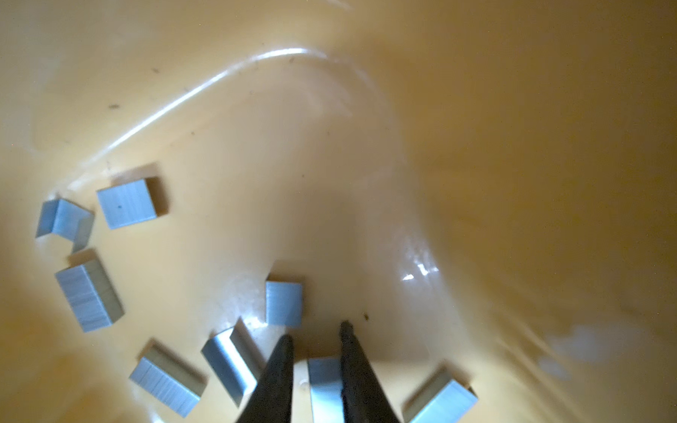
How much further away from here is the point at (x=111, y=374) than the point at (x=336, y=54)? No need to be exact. 22 mm
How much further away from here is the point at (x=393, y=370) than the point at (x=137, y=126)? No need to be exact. 20 mm
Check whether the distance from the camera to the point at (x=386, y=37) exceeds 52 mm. Yes
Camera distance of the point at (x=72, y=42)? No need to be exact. 70 mm
